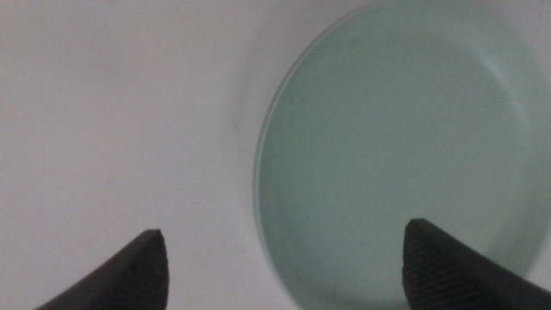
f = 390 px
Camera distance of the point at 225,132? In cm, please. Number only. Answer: 19.9
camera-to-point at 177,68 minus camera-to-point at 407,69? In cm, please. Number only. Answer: -3.5
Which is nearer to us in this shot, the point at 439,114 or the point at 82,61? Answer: point at 82,61
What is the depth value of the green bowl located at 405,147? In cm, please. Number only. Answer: 22.8
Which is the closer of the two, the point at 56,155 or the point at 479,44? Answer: point at 56,155
